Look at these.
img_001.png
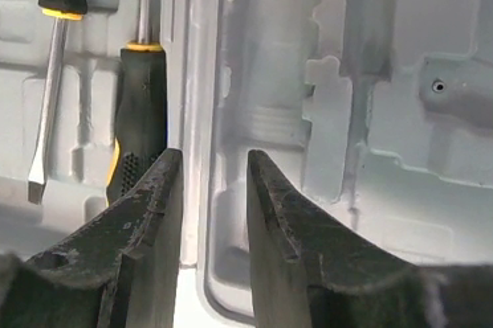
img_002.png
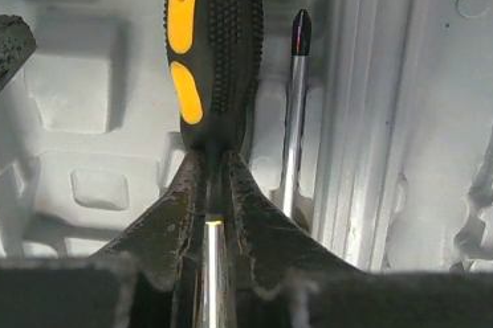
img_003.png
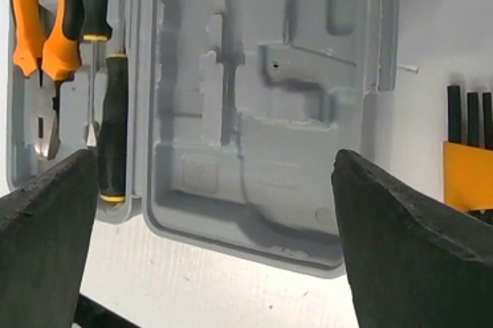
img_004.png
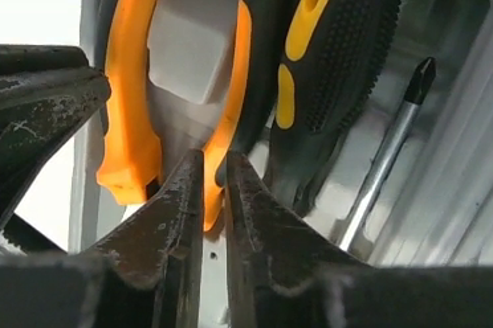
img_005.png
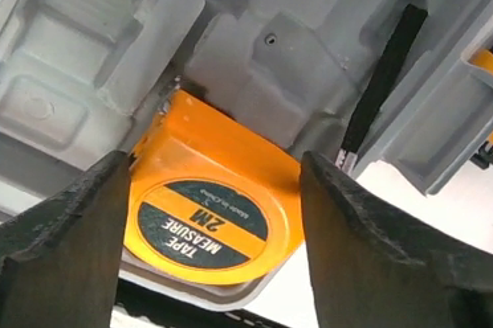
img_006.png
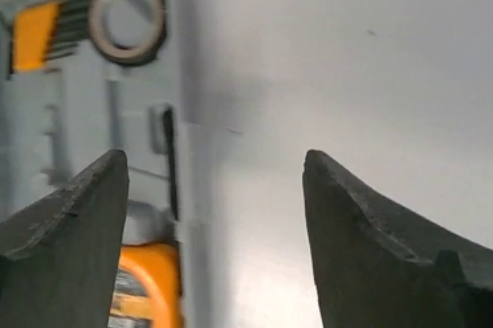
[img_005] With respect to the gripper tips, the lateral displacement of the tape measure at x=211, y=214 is 0.001 m left.
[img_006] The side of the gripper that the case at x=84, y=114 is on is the left.
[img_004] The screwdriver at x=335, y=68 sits 0.045 m from the gripper's fingertips.
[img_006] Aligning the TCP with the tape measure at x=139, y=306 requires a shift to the left.
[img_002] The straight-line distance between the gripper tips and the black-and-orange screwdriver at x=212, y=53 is 0.036 m.
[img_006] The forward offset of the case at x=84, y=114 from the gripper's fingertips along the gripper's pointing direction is 0.072 m.
